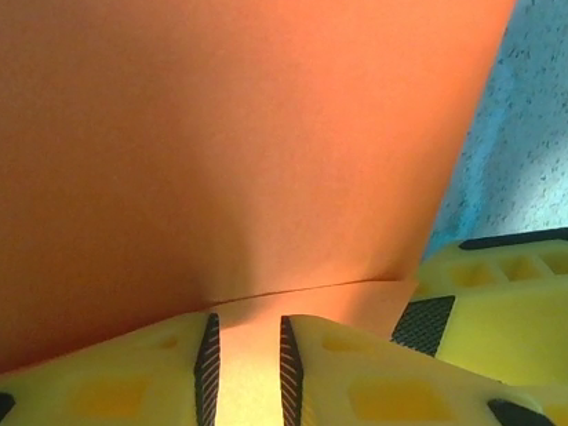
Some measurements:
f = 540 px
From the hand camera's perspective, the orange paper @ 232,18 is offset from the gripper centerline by 5.3 cm up.
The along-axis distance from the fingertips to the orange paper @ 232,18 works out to 1.1 cm.
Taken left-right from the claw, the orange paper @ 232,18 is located 0.3 cm left.
